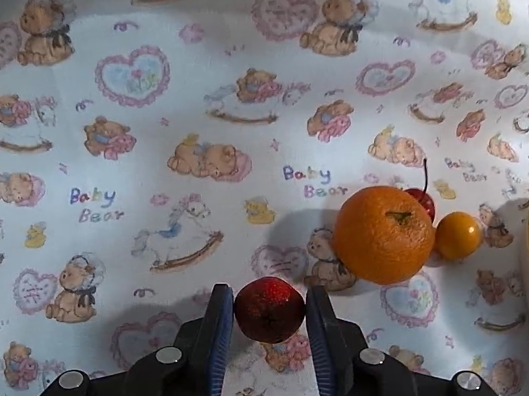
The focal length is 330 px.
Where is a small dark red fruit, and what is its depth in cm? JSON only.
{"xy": [269, 316], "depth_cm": 11.2}
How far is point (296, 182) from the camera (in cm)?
19.7
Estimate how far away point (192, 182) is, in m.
0.189
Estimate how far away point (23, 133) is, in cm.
14.1
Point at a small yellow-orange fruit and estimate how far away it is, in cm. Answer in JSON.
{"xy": [457, 235], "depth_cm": 15.8}
